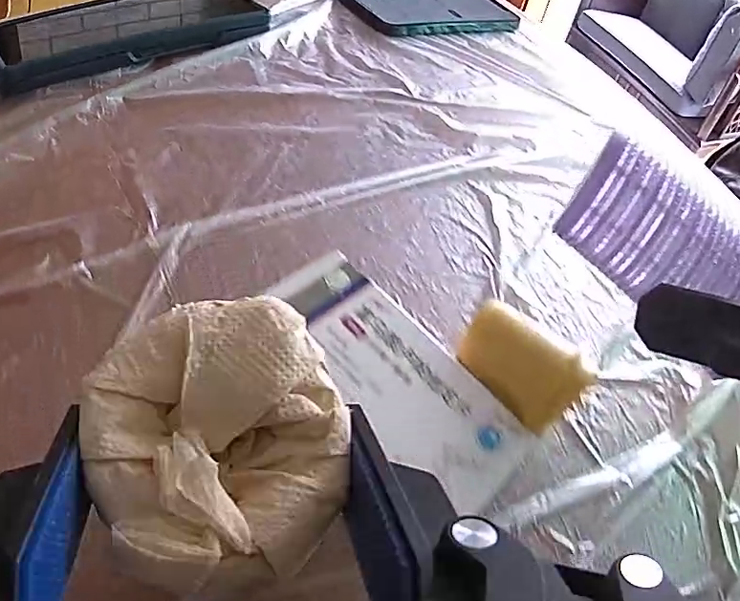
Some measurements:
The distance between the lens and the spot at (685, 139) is 194.7 centimetres.
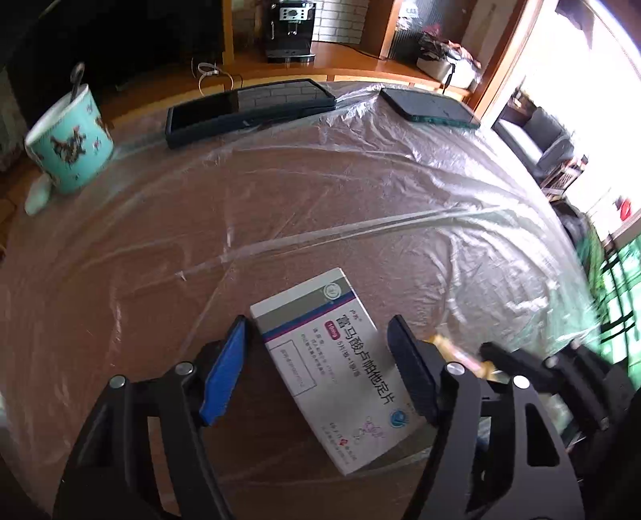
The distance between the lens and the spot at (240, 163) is 16.7 centimetres.
